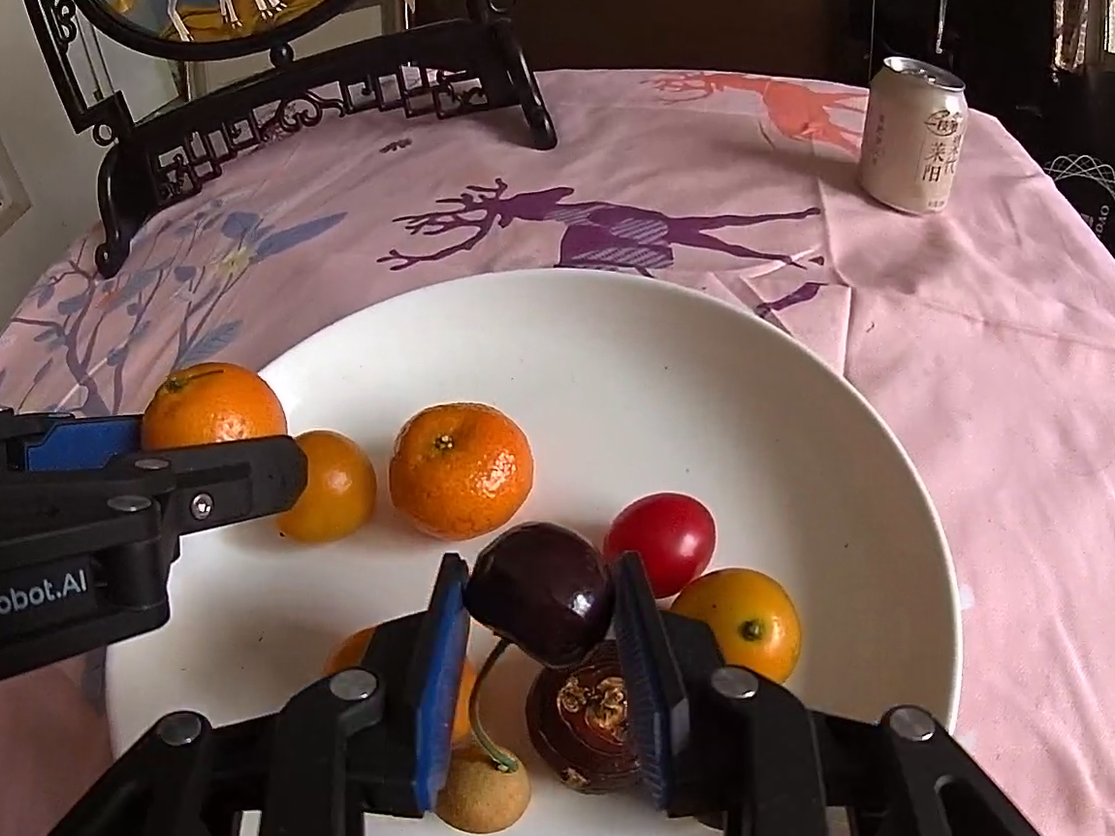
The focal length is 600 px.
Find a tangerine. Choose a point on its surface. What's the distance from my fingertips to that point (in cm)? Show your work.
Where the fingertips would meet: pixel (550, 585), depth ≈ 12.9 cm
Tangerine: pixel (459, 476), depth ≈ 16.9 cm
Ahead = object depth − fingertip depth = 16.9 − 12.9 = 4.0 cm
Right of the fingertips ≈ -2.6 cm
Down from the fingertips ≈ -2.1 cm
Distance = √(ahead² + right² + down²) = √(4.0² + (-2.6)² + (-2.1)²) = 5.2 cm
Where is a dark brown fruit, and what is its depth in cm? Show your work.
Position in the image: (540, 586)
Edge pixels: (486, 549), (606, 630)
Apparent span = √((606 − 486)² + (630 − 549)²) = 145 px
Physical span ≈ 2.8 cm
Depth = focal length × physical span / apparent span = 600 × 2.8 / 145 = 11.6 cm
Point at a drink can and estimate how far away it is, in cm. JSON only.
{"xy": [917, 109], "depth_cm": 25.6}
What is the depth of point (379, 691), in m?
0.077
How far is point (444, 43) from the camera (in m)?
0.393
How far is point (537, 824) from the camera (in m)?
0.131
